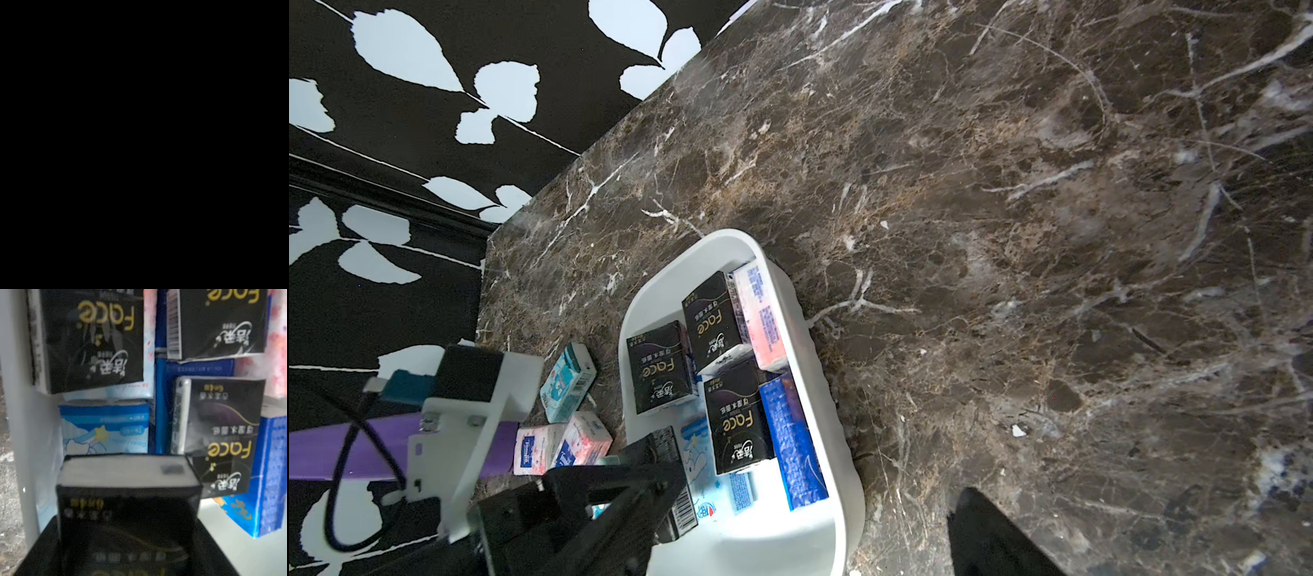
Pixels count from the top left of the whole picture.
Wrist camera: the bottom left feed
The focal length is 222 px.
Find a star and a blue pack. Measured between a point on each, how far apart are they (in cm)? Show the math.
Star: pixel (102, 434), depth: about 12.5 cm
Blue pack: pixel (272, 475), depth: about 13.2 cm
Difference across the image: about 10.3 cm
Depth difference = 13.2 - 12.5 = 0.7 cm
Total distance = sqrt(difference across the image^2 + depth difference^2) = sqrt(10.3^2 + 0.7^2) = 10.3 cm
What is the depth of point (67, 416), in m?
0.122
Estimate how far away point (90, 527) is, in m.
0.067
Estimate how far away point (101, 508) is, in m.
0.065
